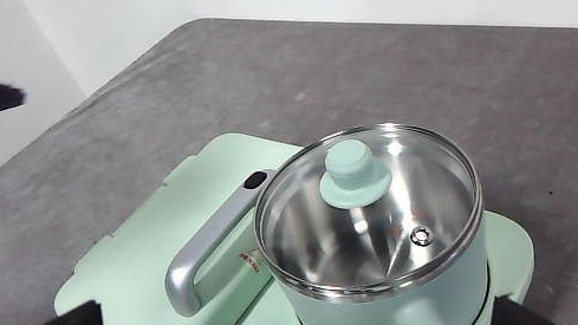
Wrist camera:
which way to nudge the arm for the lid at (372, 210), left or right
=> Right
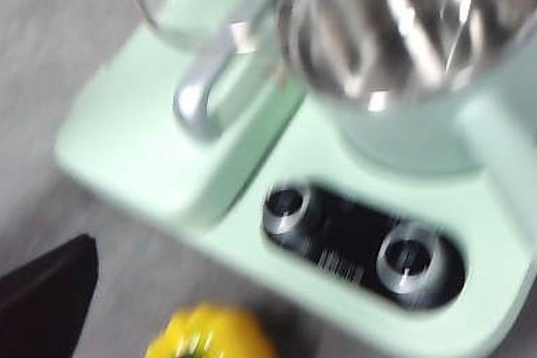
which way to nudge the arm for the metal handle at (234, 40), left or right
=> Left
